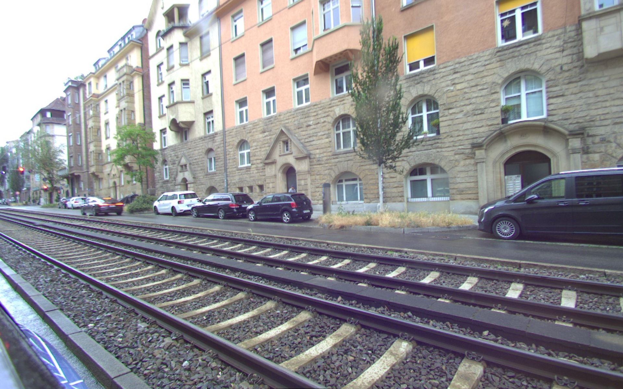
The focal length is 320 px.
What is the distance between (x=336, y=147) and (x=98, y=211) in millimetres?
18242

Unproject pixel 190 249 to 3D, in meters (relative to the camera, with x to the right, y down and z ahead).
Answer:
(-3.26, 1.53, 9.13)

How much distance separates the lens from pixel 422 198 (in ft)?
53.3

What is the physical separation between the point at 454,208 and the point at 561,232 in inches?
242

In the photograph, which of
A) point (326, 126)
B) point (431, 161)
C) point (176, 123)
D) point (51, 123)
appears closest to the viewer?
point (431, 161)

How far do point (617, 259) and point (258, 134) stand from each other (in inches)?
803

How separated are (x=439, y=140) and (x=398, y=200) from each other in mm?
3454

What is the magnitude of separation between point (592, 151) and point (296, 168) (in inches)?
564

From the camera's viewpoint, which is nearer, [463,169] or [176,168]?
[463,169]

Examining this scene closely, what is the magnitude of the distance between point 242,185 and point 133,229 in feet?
33.7

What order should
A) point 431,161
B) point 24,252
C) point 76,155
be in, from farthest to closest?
point 76,155 > point 431,161 > point 24,252

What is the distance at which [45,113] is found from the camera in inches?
2703

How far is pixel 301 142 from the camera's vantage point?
20.7 metres

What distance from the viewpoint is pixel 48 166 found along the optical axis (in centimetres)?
4803

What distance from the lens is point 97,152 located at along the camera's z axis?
44970 mm

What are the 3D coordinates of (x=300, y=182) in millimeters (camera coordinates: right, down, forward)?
(-406, -666, 20671)

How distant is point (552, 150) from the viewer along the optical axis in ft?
40.8

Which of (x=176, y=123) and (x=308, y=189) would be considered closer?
(x=308, y=189)

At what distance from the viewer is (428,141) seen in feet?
50.7

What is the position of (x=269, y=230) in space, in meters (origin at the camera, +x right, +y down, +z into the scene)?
(-1.51, 1.48, 13.15)

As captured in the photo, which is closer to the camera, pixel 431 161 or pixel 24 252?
pixel 24 252

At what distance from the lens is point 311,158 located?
797 inches

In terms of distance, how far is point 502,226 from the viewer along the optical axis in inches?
371
